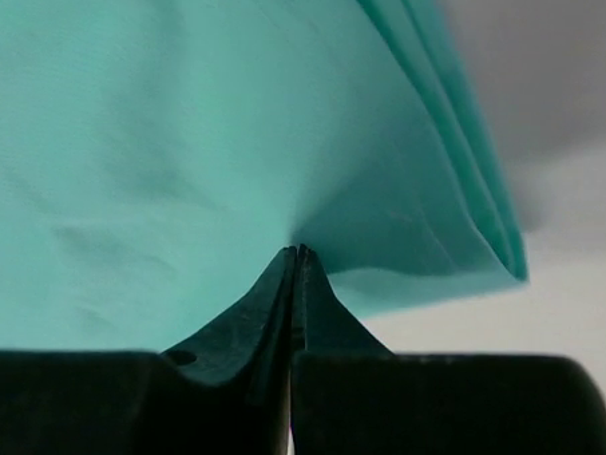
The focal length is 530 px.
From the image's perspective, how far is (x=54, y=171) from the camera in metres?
0.15

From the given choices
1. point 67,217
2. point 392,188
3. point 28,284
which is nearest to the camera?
point 392,188

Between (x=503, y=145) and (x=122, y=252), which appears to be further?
(x=122, y=252)

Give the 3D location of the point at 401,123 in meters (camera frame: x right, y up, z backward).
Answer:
(0.023, 0.024, -0.119)

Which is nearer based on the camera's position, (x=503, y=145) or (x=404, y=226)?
(x=503, y=145)

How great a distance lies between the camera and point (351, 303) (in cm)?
17.5

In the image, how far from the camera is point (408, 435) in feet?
0.10

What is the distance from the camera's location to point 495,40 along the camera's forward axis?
0.10 m

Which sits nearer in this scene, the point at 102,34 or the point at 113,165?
the point at 102,34

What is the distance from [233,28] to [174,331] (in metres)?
0.13

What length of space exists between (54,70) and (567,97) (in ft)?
0.39

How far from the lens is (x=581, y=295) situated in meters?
0.16

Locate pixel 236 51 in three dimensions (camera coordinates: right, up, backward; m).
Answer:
(-0.014, 0.038, -0.112)

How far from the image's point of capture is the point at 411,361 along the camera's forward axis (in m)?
0.03

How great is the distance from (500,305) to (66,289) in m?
0.15

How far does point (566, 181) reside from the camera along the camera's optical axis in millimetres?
130

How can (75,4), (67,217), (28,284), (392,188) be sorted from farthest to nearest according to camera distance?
(28,284)
(67,217)
(392,188)
(75,4)

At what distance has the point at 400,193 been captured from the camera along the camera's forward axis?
0.14 m

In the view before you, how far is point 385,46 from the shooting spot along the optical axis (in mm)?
106

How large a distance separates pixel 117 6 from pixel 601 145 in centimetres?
11.3

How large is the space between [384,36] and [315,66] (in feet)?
0.05

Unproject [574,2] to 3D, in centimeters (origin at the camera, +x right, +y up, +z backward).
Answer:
(5.2, 4.3, -9.7)

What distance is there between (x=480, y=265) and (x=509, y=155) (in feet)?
0.13
